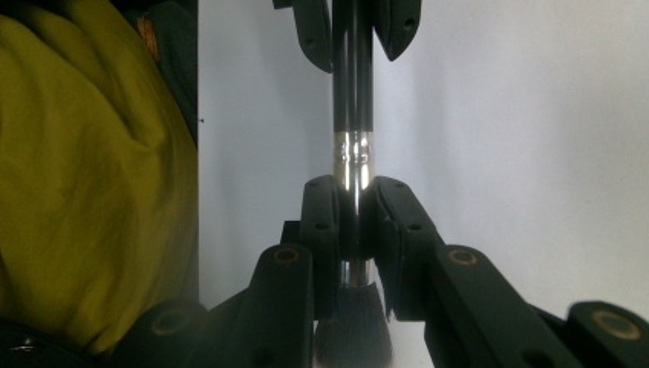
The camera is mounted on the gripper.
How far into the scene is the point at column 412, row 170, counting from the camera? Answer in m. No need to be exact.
0.16 m.
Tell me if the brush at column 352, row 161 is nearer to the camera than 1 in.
Nope.
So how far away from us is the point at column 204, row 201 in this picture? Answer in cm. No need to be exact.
17 cm.
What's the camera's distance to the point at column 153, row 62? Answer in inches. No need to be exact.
11 in.
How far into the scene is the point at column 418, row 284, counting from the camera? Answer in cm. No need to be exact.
7 cm.
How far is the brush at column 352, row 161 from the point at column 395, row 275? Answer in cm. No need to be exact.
3 cm.
